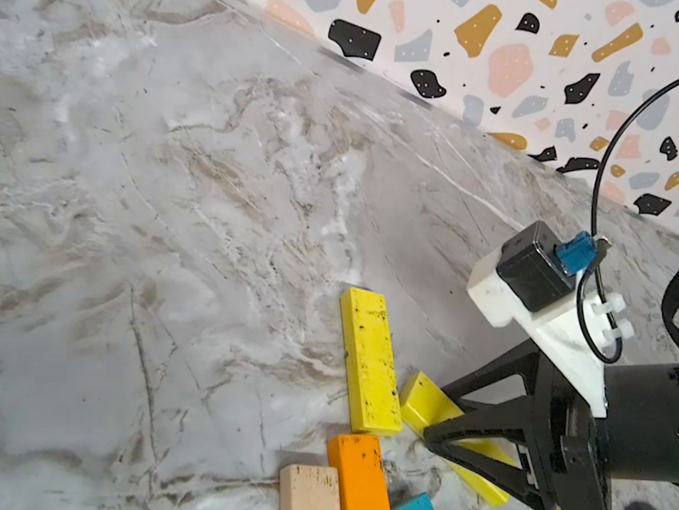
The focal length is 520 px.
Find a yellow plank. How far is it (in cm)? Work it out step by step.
Position in the image: (364, 307)
Edge pixels: (360, 289), (378, 433)
Size in the image = √((378 − 360)² + (433 − 289)²) = 145 px
Real size ≈ 8.9 cm
Distance from the camera = focal length × real size ÷ size in the image = 520 × 8.9 ÷ 145 = 31.9 cm
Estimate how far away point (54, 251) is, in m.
0.277
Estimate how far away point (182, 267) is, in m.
0.311
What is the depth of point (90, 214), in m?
0.299
